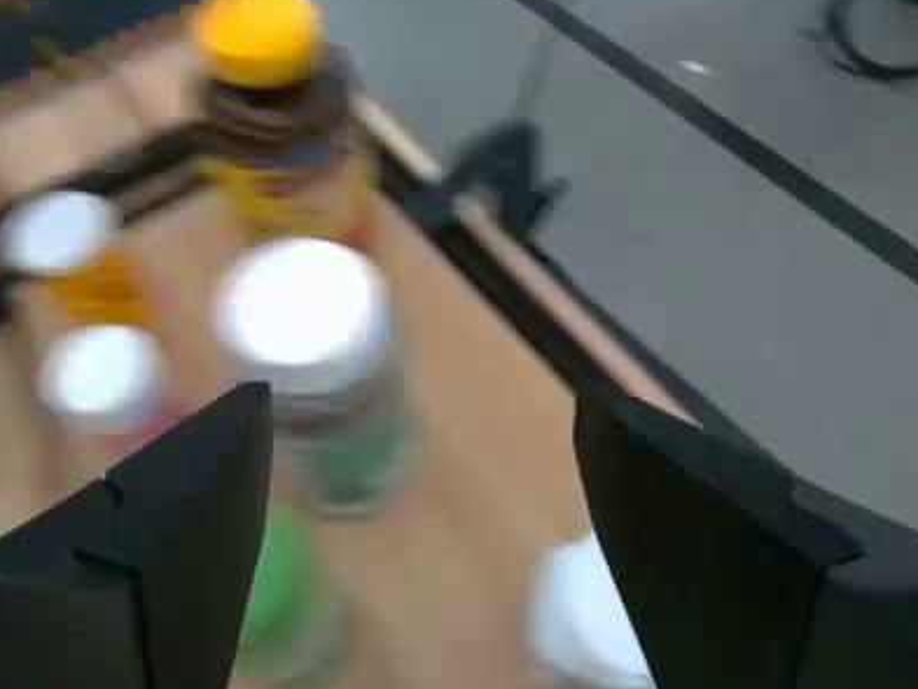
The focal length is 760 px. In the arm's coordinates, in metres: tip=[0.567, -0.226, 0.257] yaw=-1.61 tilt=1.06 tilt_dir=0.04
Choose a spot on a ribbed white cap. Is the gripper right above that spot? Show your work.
Ribbed white cap: pixel (57, 230)
Where the gripper would land: below the image
Error right in the image ≈ -0.167 m
Error up in the image ≈ 0.179 m
Image right, in the arm's axes = (cos(yaw), sin(yaw)) = (cos(-1.61), sin(-1.61)) = (-0.039, -0.999)
Image up, in the arm's axes = (-sin(yaw), cos(yaw)) = (0.999, -0.039)
Move = error right × image right + error up × image up = -0.167 × (-0.039, -0.999) + 0.179 × (0.999, -0.039) = (0.185, 0.160) m
Goal = tip + move = (0.567, -0.226) + (0.185, 0.160) = (0.752, -0.066) m
Distance to move = √(0.185² + 0.160²) = 0.245 m
Lined up (within 0.02 m)? 0.245 ≥ 0.02, so no
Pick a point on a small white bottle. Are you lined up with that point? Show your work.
Small white bottle: pixel (302, 300)
Where the gripper would land: below the image
Error right in the image ≈ -0.042 m
Error up in the image ≈ 0.092 m
Image right, in the arm's axes = (cos(yaw), sin(yaw)) = (cos(-1.61), sin(-1.61)) = (-0.039, -0.999)
Image up, in the arm's axes = (-sin(yaw), cos(yaw)) = (0.999, -0.039)
Move = error right × image right + error up × image up = -0.042 × (-0.039, -0.999) + 0.092 × (0.999, -0.039) = (0.094, 0.038) m
Goal = tip + move = (0.567, -0.226) + (0.094, 0.038) = (0.661, -0.188) m
Distance to move = √(0.094² + 0.038²) = 0.101 m
Lined up (within 0.02 m)? 0.101 ≥ 0.02, so no
